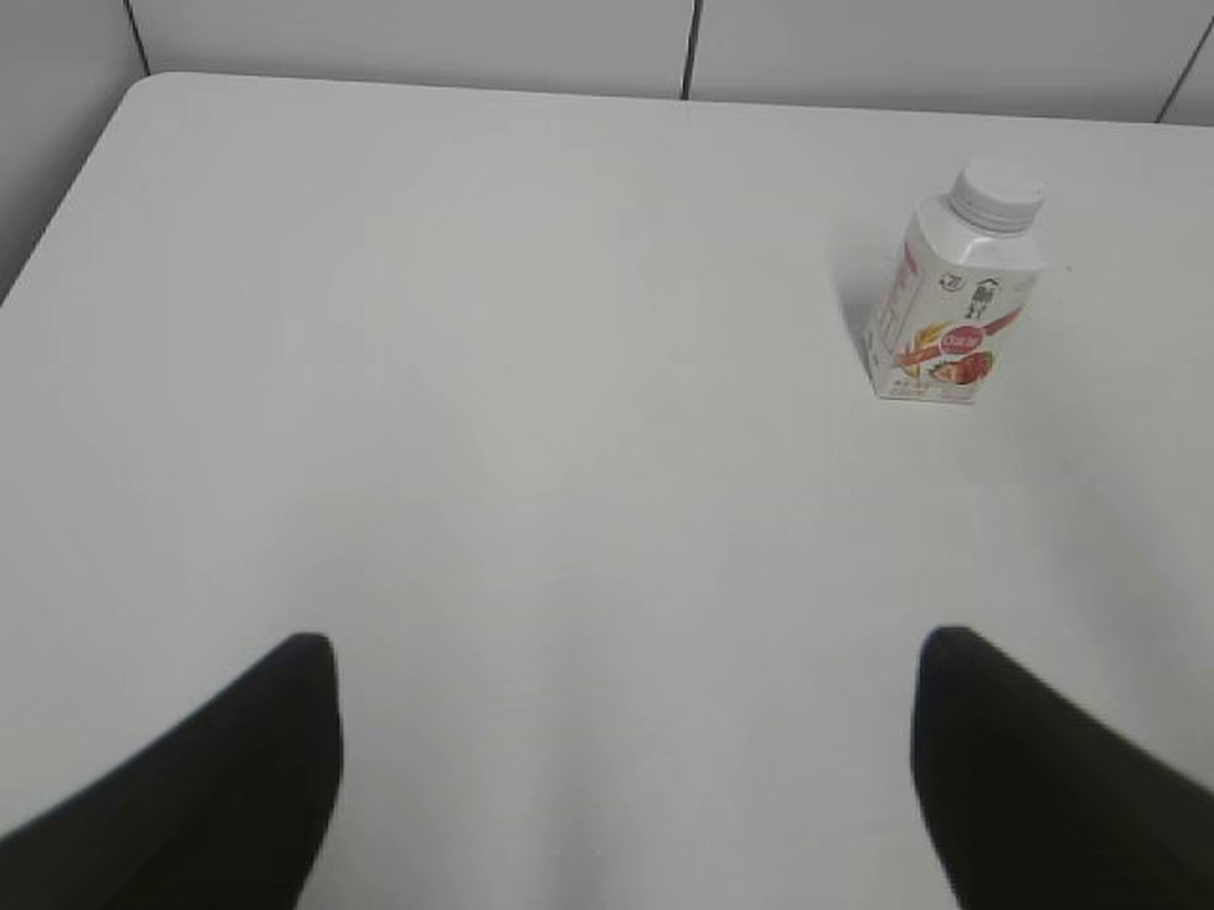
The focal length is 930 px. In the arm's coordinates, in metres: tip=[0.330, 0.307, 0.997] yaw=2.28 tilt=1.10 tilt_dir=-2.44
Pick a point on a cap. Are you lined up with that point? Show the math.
Cap: at (996, 190)
Going straight down, the gripper lands: below the picture
Gap right in the picture ≈ 0.176 m
Gap up in the picture ≈ 0.318 m
Picture right, in the arm's axes = (cos(yaw), sin(yaw)) = (cos(2.28), sin(2.28)) = (-0.651, 0.759)
Picture up, in the arm's axes = (-sin(yaw), cos(yaw)) = (-0.759, -0.651)
Move = gap right * picture right + gap up * picture up = 0.176 * (-0.651, 0.759) + 0.318 * (-0.759, -0.651) = (-0.356, -0.073) m
New position = tip + move = (0.330, 0.307) + (-0.356, -0.073) = (-0.026, 0.234) m
Length of the move = sqrt((-0.356)^2 + (-0.073)^2) = 0.363 m
Lined up (within 0.02 m)? 0.363 >= 0.02, so no
